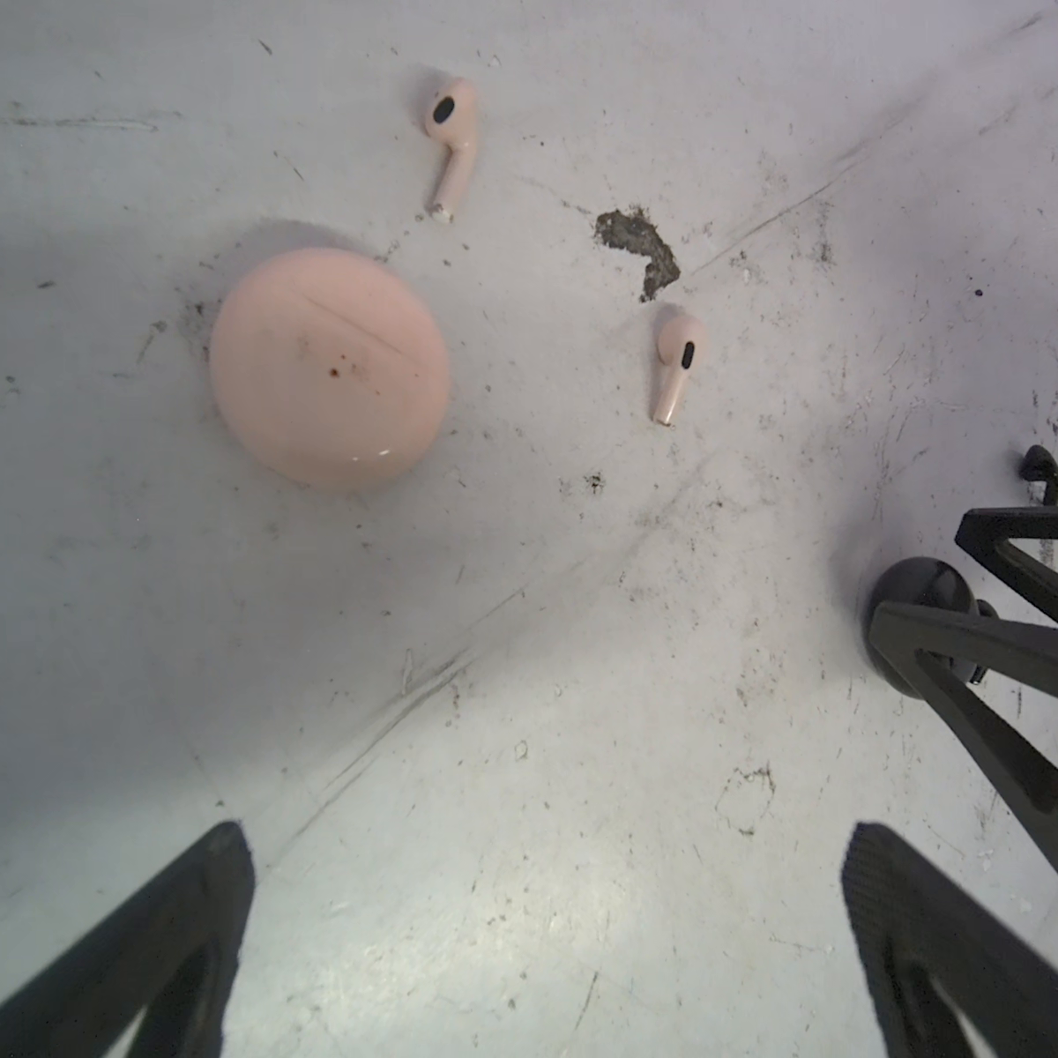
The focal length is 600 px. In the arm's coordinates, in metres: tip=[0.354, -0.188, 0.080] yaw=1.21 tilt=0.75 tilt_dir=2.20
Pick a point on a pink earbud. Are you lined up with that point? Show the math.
Pink earbud: pixel (452, 139)
Where the gripper would land if lowered vertically: (446, 768)
Offset right in the picture ≈ -0.006 m
Offset up in the picture ≈ 0.151 m
Picture right, in the arm's axes = (cos(yaw), sin(yaw)) = (cos(1.21), sin(1.21)) = (0.353, 0.936)
Picture up, in the arm's axes = (-sin(yaw), cos(yaw)) = (-0.936, 0.353)
Move = offset right × picture right + offset up × picture up = -0.006 × (0.353, 0.936) + 0.151 × (-0.936, 0.353) = (-0.143, 0.048) m
Goal = tip + move = (0.354, -0.188) + (-0.143, 0.048) = (0.211, -0.140) m
Length of the move = √((-0.143)² + 0.048²) = 0.151 m
Lined up (within 0.02 m)? 0.151 ≥ 0.02, so no
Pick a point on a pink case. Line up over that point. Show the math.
Pink case: pixel (328, 367)
Where the gripper would land if lowered vertically: (446, 768)
Offset right in the picture ≈ -0.035 m
Offset up in the picture ≈ 0.083 m
Picture right, in the arm's axes = (cos(yaw), sin(yaw)) = (cos(1.21), sin(1.21)) = (0.353, 0.936)
Picture up, in the arm's axes = (-sin(yaw), cos(yaw)) = (-0.936, 0.353)
Move = offset right × picture right + offset up × picture up = -0.035 × (0.353, 0.936) + 0.083 × (-0.936, 0.353) = (-0.090, -0.003) m
Goal = tip + move = (0.354, -0.188) + (-0.090, -0.003) = (0.264, -0.191) m
Length of the move = √((-0.090)² + (-0.003)²) = 0.090 m
Lined up before the move (within 0.02 m)? 0.090 ≥ 0.02, so no
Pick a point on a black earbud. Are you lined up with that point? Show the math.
Black earbud: pixel (1042, 471)
Where the gripper would land if lowered vertically: (446, 768)
Offset right in the picture ≈ 0.278 m
Offset up in the picture ≈ 0.095 m
Picture right, in the arm's axes = (cos(yaw), sin(yaw)) = (cos(1.21), sin(1.21)) = (0.353, 0.936)
Picture up, in the arm's axes = (-sin(yaw), cos(yaw)) = (-0.936, 0.353)
Move = offset right × picture right + offset up × picture up = 0.278 × (0.353, 0.936) + 0.095 × (-0.936, 0.353) = (0.009, 0.294) m
Goal = tip + move = (0.354, -0.188) + (0.009, 0.294) = (0.363, 0.106) m
Length of the move = √(0.009² + 0.294²) = 0.294 m
Lined up (within 0.02 m)? 0.294 ≥ 0.02, so no
